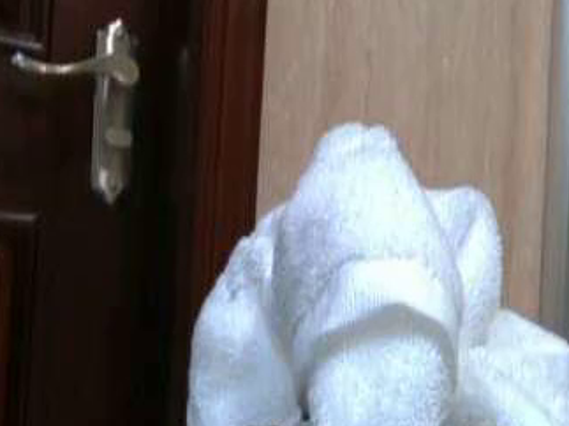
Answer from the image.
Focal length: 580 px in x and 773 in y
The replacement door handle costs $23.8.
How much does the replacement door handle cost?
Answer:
The replacement door handle costs $23.8.
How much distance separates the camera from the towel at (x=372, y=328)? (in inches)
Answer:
7.4 inches
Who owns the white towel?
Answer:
I can't tell who owns the towel from the photo.
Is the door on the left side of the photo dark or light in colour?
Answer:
The door is dark.
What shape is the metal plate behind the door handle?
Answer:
Long and narrow, with pointed ends
